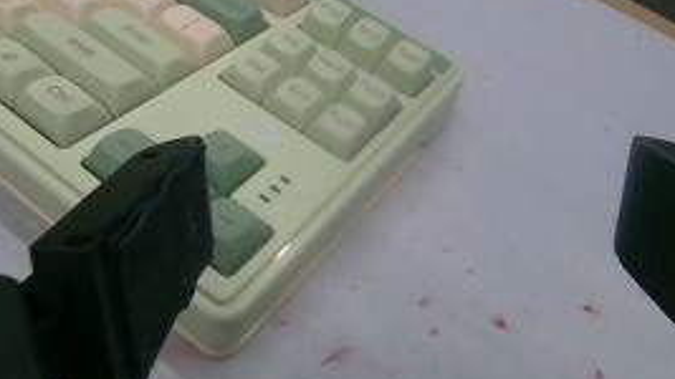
What is the real-world size of the Ctrl key at (x=56, y=107) at its longest? [centimeters] A rough figure will do.
=> 2
